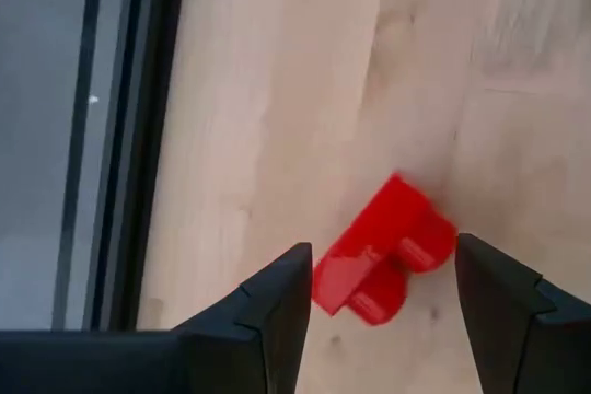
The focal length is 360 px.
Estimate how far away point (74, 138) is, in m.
0.191
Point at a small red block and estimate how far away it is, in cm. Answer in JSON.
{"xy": [385, 252], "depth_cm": 12.4}
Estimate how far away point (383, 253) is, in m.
0.124
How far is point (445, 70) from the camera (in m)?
0.139
